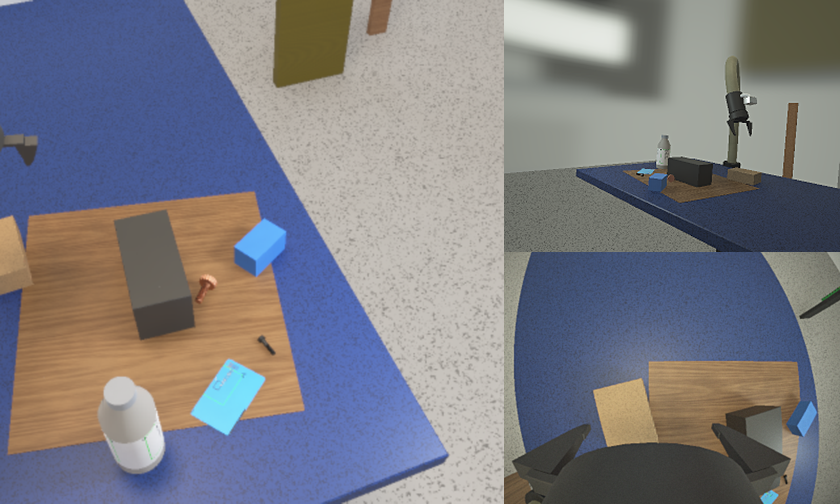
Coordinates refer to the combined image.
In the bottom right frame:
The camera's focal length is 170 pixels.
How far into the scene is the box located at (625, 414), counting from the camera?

237 mm from the camera.

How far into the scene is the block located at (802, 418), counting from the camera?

273 mm from the camera.

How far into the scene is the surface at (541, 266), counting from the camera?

283 mm from the camera.

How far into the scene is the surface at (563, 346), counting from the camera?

273 mm from the camera.

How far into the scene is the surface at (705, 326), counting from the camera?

308 mm from the camera.

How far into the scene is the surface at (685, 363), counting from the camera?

294 mm from the camera.

